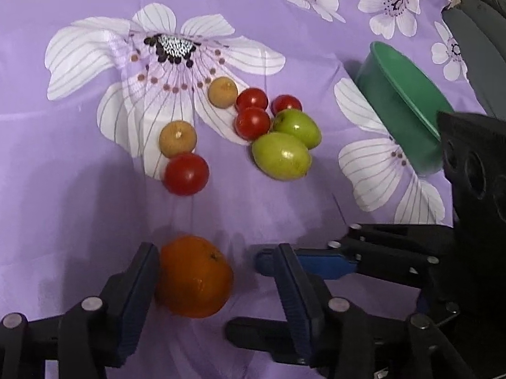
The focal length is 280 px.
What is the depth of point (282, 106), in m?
0.255
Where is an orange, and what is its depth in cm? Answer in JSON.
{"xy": [195, 282], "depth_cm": 12.1}
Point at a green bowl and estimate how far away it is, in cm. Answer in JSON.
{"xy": [408, 103], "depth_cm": 24.4}
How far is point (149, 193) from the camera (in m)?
0.175
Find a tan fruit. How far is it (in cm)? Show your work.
Pixel: (177, 138)
Opposite edges: (158, 143), (195, 132)
Size in pixels = sqrt((195 - 158)^2 + (143 - 132)^2) = 39 px
Physical size ≈ 2.7 cm
Distance = focal length * physical size / size in pixels = 280 * 2.7 / 39 = 19.4 cm
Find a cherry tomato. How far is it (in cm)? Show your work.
Pixel: (187, 172)
Opposite edges: (181, 196), (192, 153)
Size in pixels = sqrt((192 - 181)^2 + (196 - 153)^2) = 44 px
Physical size ≈ 2.8 cm
Distance = focal length * physical size / size in pixels = 280 * 2.8 / 44 = 17.8 cm
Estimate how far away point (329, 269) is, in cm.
14.9
